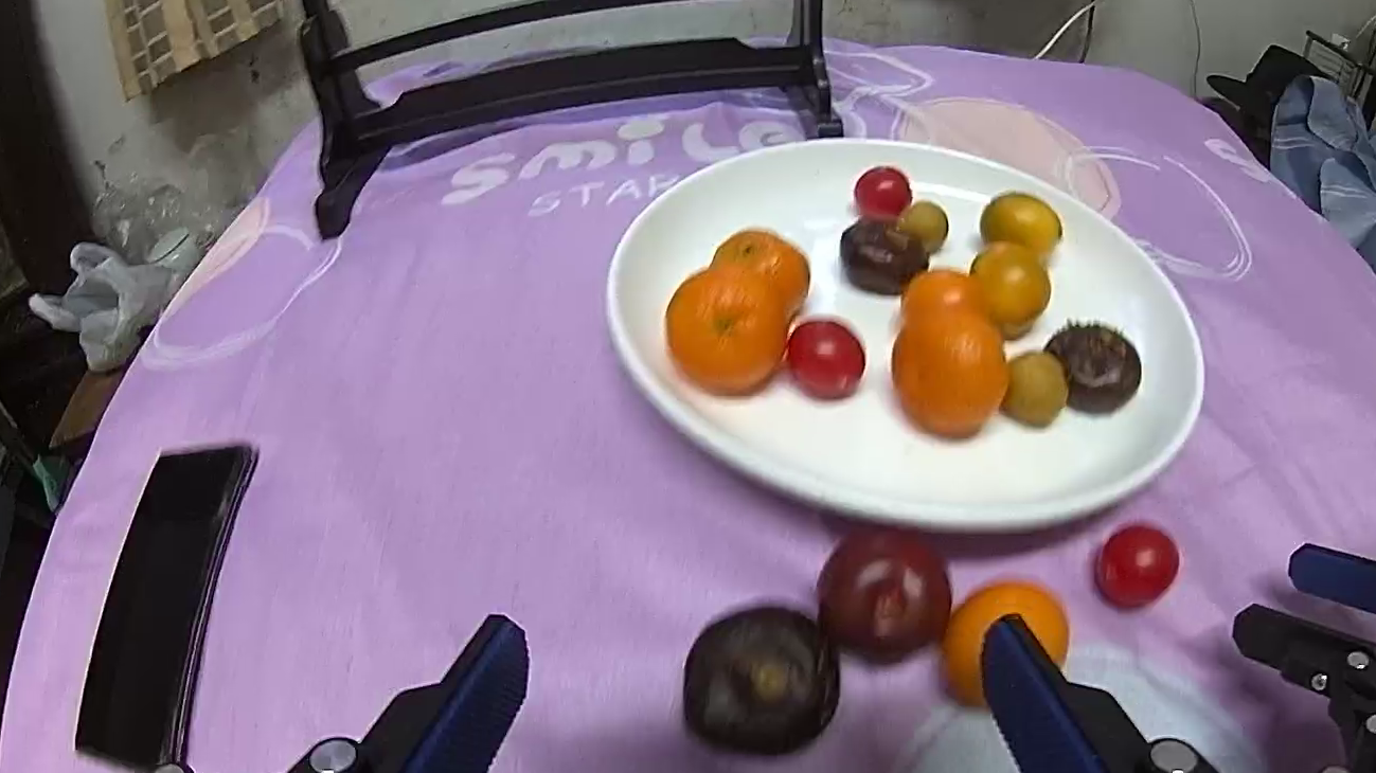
Query: Can you tell whether the dark fruit is broader than 77 millimetres? True or false?
Result: false
Query: What's the straight distance from the cloth at (466, 414) over to the dark fruit at (760, 679)? Reply in plain English.
Result: Going straight from the cloth to the dark fruit covers 164 millimetres.
Query: Let me know the depth of the cloth. Reply in plain English.
Result: The distance between the camera and the cloth comes out to 250 millimetres.
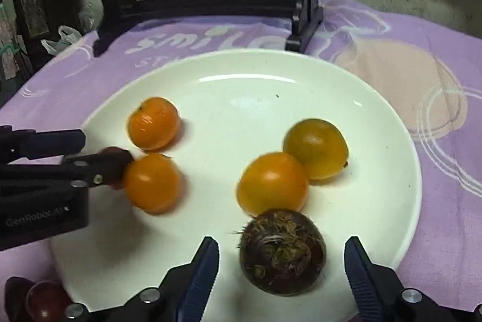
Query: Can you tell whether the dark brown hairy round fruit at (283, 252) is broader than 20 millimetres? True or false?
Result: true
Query: What's the straight distance from the white plate at (236, 82) over to the orange fruit at (152, 183)? Reply in plain English.
Result: Going straight from the white plate to the orange fruit at (152, 183) covers 137 millimetres.
Query: Let me know the depth of the white plate. Reply in plain English.
Result: The distance between the camera and the white plate comes out to 248 millimetres.
